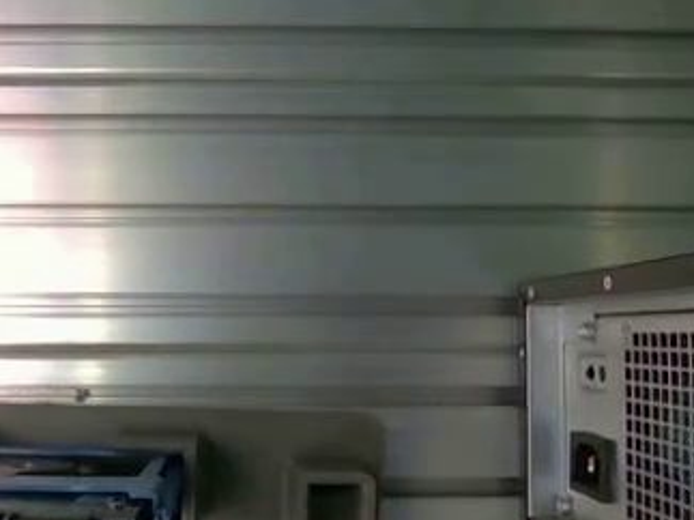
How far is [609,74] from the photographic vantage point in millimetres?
399

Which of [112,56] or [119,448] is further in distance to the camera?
[112,56]

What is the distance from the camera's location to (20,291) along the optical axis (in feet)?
1.16

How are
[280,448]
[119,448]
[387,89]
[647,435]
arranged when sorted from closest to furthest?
[647,435]
[119,448]
[280,448]
[387,89]

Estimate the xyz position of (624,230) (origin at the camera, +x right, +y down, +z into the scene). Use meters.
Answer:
(0.121, -0.012, 0.394)

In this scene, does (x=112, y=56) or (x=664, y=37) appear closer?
(x=112, y=56)

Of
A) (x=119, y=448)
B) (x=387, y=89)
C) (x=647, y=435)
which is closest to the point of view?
(x=647, y=435)

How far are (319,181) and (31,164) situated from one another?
12.5cm

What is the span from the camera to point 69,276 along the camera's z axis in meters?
0.36

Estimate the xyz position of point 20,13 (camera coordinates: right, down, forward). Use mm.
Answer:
(-143, -108, 363)

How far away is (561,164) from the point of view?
392 millimetres

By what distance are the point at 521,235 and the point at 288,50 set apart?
0.427ft

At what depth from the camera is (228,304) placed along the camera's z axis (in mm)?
365

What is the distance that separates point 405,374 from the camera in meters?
0.37

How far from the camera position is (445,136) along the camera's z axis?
38.6cm

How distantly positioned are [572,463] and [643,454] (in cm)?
5.3

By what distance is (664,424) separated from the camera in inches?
11.42

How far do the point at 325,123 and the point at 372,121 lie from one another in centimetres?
2.1

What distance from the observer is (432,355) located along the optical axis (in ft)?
1.24

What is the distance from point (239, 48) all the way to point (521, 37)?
4.91 inches

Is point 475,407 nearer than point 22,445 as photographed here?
No

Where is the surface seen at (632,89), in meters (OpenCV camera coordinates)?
(0.125, -0.075, 0.400)

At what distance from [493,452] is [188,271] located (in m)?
0.15
